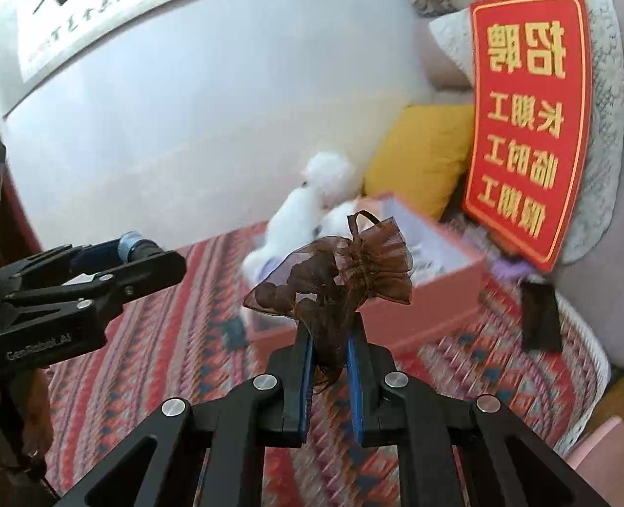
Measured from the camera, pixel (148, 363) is 24.5in away.
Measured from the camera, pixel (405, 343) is 20.3in away.
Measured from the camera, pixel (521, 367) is 17.1in away.
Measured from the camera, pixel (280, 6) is 33.1in away.
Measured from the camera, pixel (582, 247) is 18.7in away.
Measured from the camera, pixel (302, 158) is 41.5in away.
